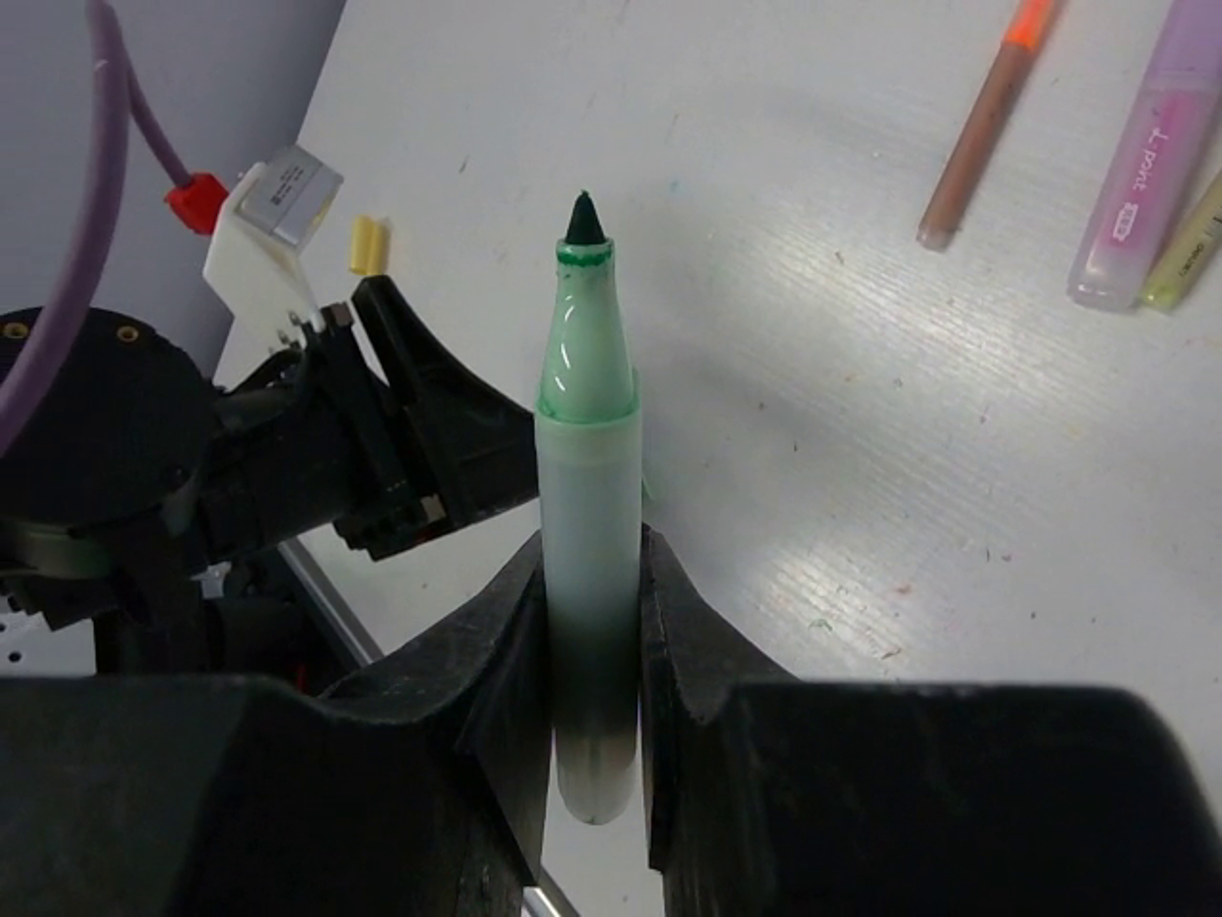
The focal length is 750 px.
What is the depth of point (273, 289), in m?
0.27
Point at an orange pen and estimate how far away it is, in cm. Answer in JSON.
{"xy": [984, 125], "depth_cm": 29.6}
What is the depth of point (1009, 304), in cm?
29.3
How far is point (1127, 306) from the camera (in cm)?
26.6
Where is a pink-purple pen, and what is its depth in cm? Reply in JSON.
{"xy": [1146, 172], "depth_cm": 25.6}
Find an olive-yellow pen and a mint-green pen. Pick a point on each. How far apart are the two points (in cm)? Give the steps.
Olive-yellow pen: at (1194, 237), depth: about 25.3 cm
Mint-green pen: at (589, 440), depth: about 9.6 cm
Difference across the image: about 21.1 cm
Depth difference = 25.3 - 9.6 = 15.7 cm
Distance = sqrt(difference across the image^2 + depth difference^2) = sqrt(21.1^2 + 15.7^2) = 26.3 cm
